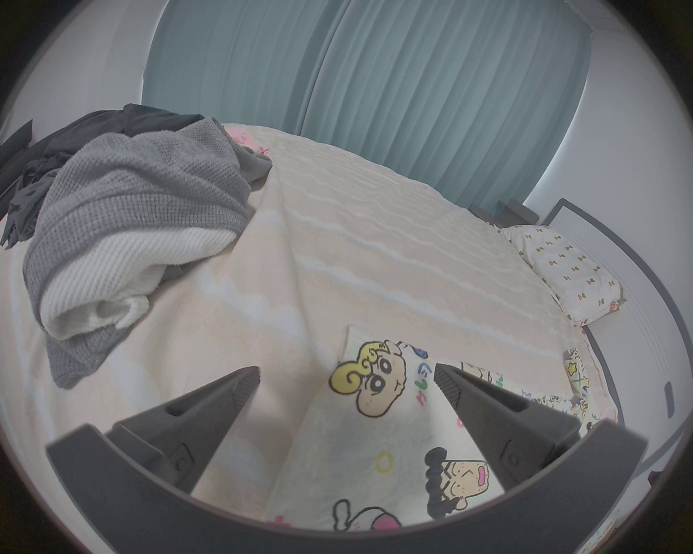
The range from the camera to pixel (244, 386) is 6.9 centimetres.
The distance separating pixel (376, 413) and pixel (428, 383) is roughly 4.7 centimetres.
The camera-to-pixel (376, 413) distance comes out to 7.9 centimetres.
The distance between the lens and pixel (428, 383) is 10.5 centimetres.
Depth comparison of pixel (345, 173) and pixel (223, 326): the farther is pixel (345, 173).
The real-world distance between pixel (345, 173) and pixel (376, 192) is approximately 11.6 centimetres.
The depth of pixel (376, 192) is 41.1 centimetres.
